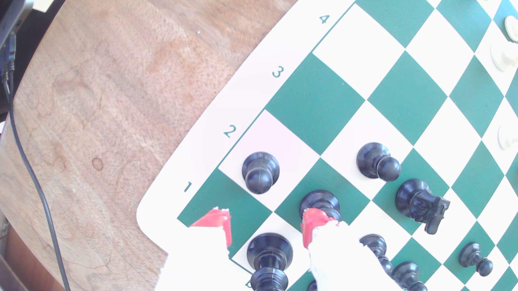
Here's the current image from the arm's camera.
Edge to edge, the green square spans 3.7 cm.
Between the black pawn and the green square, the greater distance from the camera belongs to the green square.
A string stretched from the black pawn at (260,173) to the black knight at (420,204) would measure 8.2 cm.
